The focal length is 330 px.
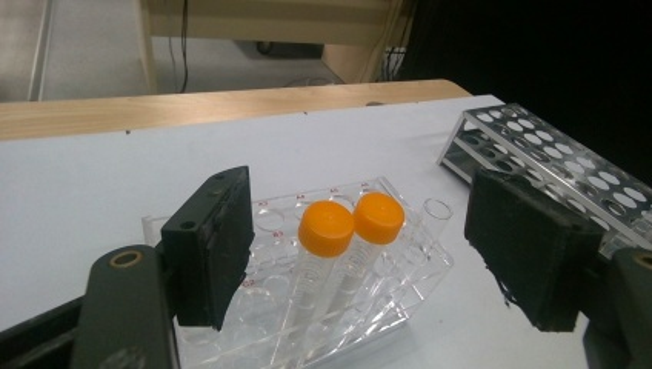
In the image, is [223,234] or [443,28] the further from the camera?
[443,28]

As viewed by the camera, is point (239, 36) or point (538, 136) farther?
point (239, 36)

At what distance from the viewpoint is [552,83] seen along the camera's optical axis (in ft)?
3.260

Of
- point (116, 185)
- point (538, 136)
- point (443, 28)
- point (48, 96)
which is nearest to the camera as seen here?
point (116, 185)

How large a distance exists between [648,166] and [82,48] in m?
2.458

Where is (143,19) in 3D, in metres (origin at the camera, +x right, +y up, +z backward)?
(-0.703, 0.641, -1.280)

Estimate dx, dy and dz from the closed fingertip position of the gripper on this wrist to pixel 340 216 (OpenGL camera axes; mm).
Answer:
(-4, -10, -20)

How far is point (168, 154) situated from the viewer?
31.5 cm

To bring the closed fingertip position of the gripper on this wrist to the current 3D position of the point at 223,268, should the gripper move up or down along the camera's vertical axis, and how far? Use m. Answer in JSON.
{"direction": "down", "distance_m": 0.017}

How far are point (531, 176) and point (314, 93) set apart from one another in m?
0.318

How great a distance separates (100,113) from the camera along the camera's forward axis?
37.1 centimetres

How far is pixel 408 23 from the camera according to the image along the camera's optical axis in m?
1.736

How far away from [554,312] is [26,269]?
0.903 ft

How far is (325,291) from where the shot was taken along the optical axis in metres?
0.154

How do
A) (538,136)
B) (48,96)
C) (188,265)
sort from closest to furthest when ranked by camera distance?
(188,265) < (538,136) < (48,96)

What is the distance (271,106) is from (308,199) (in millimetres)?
283

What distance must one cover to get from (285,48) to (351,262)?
249.7cm

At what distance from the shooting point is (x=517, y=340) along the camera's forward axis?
0.809 feet

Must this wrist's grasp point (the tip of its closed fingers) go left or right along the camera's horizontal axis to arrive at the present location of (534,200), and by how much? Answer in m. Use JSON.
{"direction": "right", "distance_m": 0.039}

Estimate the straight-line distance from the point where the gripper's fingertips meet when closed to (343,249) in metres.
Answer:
0.030

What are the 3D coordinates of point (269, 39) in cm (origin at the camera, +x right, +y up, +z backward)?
(-26.2, 68.2, -155.7)

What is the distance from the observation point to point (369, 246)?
0.141 m

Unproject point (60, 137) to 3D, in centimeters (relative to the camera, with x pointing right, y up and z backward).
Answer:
(-23.9, 4.3, -29.9)

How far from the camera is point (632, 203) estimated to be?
28.6 centimetres

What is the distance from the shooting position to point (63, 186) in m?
0.261

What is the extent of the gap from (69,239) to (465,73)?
4.444 ft

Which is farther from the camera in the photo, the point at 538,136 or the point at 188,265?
the point at 538,136
